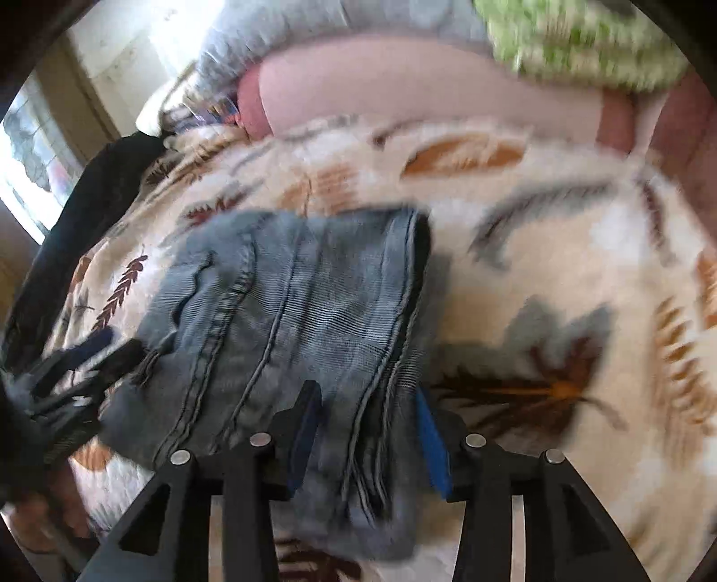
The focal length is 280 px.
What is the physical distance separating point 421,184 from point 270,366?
19.7 centimetres

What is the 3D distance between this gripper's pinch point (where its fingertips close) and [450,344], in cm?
5.3

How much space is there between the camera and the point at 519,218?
18.4 centimetres

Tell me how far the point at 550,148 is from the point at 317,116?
0.381 metres

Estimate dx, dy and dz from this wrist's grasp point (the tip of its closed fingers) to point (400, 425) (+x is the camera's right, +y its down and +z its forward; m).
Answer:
(0.013, 0.006, -0.030)

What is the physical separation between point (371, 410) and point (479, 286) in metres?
0.105

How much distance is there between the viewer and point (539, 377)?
0.124 metres

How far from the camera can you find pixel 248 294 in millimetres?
137

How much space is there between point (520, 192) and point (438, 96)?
0.275 m

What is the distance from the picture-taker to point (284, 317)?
0.128m

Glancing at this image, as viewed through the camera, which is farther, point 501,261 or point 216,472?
point 501,261

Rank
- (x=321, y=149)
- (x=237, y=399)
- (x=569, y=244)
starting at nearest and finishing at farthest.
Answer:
1. (x=237, y=399)
2. (x=569, y=244)
3. (x=321, y=149)

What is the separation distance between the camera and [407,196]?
8.45 inches

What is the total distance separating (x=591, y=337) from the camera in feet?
0.405

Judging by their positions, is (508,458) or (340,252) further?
(340,252)

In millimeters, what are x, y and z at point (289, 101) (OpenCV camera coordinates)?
(-138, -401, 392)

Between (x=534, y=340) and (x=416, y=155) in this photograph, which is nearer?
(x=534, y=340)

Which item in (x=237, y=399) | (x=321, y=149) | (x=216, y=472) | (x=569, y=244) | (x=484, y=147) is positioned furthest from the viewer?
(x=321, y=149)

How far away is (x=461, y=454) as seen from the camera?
0.225 ft

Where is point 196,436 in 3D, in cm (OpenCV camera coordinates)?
(-7.9, 5.8, 10.4)

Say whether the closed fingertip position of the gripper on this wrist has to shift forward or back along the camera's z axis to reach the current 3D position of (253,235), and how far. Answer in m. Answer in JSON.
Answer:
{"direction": "forward", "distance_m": 0.030}

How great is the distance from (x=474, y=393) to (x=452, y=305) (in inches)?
2.12

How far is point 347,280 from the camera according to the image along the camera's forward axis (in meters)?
0.131

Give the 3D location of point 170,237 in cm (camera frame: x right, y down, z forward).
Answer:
(-23.5, -9.5, 26.8)

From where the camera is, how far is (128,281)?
9.62 inches

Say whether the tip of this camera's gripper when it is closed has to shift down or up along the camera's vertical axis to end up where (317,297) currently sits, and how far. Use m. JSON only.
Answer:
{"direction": "up", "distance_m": 0.044}

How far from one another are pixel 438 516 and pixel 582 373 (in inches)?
4.26
